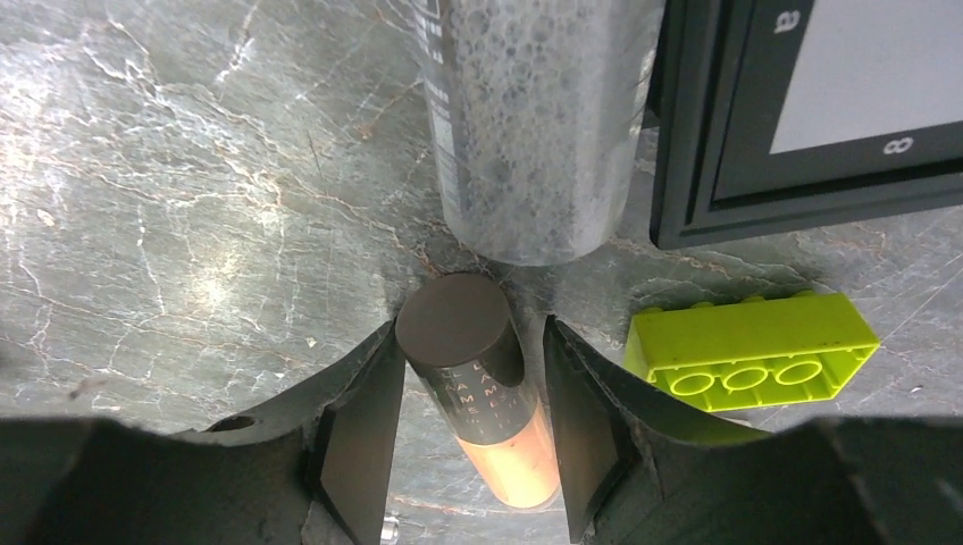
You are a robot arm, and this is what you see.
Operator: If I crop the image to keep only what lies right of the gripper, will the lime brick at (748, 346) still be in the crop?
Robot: yes
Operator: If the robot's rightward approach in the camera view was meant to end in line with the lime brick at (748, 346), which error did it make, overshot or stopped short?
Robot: stopped short
